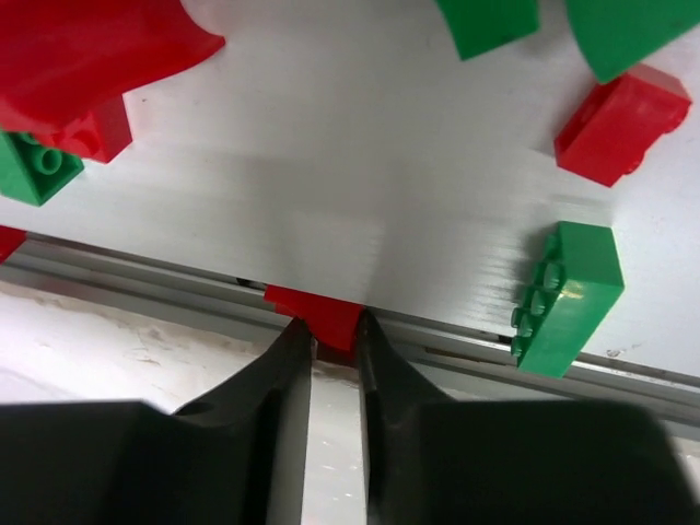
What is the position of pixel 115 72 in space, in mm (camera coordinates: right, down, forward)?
(-34, -28, 62)

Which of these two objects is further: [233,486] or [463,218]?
[463,218]

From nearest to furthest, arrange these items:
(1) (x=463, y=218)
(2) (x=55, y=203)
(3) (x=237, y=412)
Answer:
(3) (x=237, y=412), (1) (x=463, y=218), (2) (x=55, y=203)

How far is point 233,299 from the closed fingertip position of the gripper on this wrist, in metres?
0.04

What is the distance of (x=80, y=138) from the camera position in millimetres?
85

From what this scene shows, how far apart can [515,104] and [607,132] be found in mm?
15

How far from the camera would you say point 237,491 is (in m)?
0.06

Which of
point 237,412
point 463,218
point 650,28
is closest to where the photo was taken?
point 650,28

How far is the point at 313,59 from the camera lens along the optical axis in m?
0.07

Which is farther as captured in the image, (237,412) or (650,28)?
(237,412)

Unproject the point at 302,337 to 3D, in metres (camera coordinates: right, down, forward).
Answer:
(-0.013, 0.019, 0.117)

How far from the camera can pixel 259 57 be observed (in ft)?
0.24

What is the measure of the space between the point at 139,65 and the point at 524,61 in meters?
0.06

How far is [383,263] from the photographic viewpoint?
4.13 inches

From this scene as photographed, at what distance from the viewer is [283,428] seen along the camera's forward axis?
0.08 meters

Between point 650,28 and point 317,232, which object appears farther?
point 317,232

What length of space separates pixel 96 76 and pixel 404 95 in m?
0.05

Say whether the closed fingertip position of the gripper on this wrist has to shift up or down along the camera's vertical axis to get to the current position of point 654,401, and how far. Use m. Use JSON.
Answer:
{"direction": "down", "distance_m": 0.023}

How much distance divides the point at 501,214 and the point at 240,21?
0.194 ft

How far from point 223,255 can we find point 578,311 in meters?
0.09

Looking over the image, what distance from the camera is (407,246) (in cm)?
9.9

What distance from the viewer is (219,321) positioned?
153mm

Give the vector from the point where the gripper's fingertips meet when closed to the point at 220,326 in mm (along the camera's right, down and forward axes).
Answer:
(-41, 2, 3)

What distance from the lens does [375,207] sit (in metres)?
0.09

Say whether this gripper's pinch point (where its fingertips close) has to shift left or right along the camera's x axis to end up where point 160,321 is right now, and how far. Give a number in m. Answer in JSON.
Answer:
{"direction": "left", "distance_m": 0.064}

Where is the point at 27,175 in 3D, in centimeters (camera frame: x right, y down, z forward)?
(-6.9, -1.9, 9.1)

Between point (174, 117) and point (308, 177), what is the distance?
30 mm
